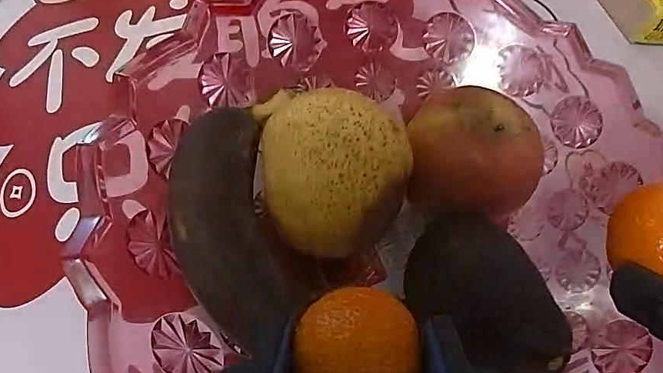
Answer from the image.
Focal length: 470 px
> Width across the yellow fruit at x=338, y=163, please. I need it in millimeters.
~56mm.
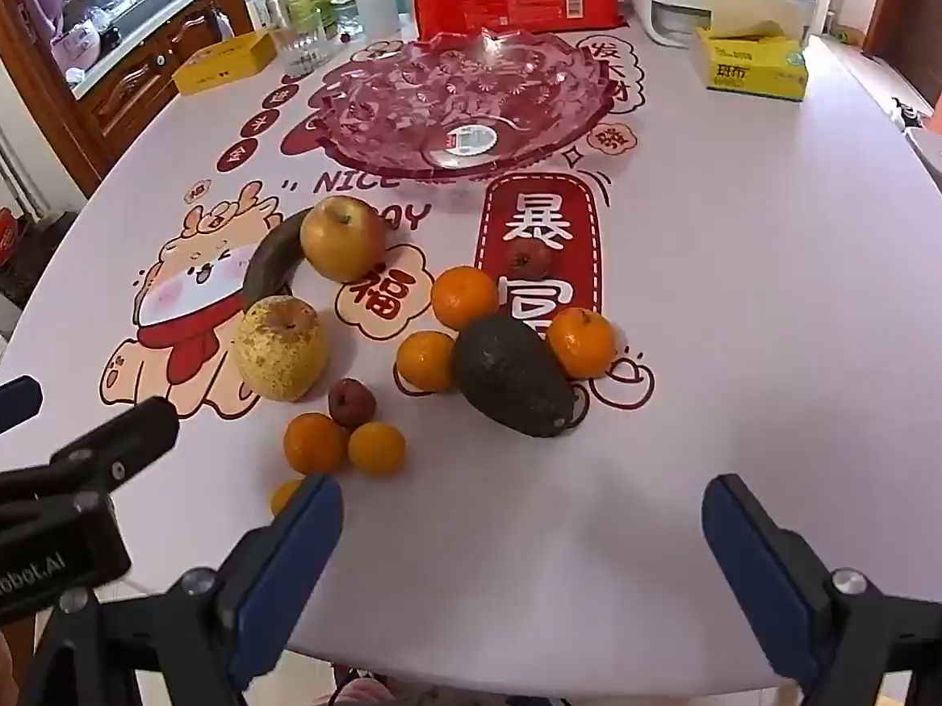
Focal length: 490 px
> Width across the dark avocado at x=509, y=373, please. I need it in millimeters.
~53mm.
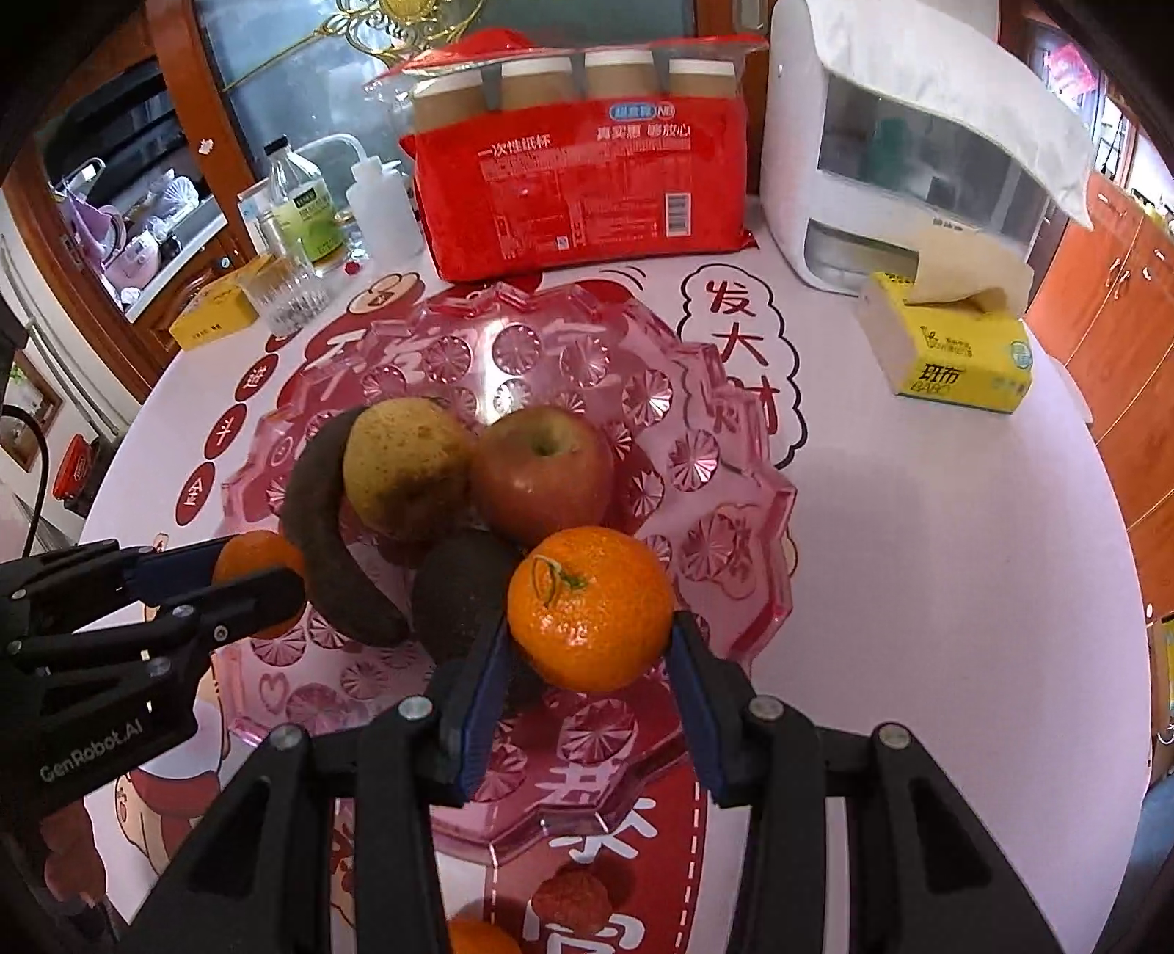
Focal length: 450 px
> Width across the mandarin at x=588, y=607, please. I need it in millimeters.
~41mm.
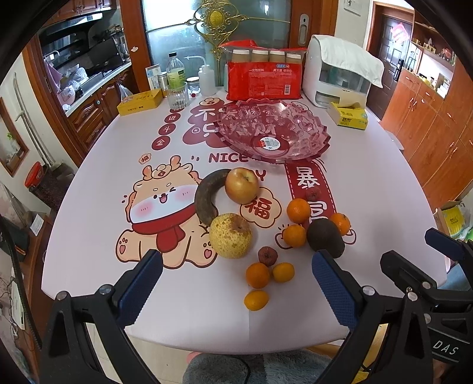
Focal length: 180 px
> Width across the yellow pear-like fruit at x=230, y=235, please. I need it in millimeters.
~64mm.
